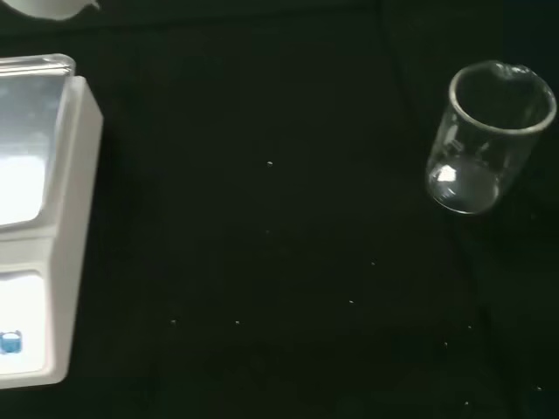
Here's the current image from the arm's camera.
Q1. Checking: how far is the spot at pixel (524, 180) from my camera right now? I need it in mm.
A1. 438 mm.

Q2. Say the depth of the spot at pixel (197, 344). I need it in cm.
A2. 36.6 cm.

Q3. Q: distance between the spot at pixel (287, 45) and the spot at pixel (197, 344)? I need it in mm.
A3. 315 mm.

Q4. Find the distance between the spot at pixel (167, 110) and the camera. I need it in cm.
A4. 49.1 cm.

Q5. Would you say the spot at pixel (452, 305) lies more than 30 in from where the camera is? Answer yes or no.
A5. No.

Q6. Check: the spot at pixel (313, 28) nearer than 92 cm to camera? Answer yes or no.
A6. Yes.

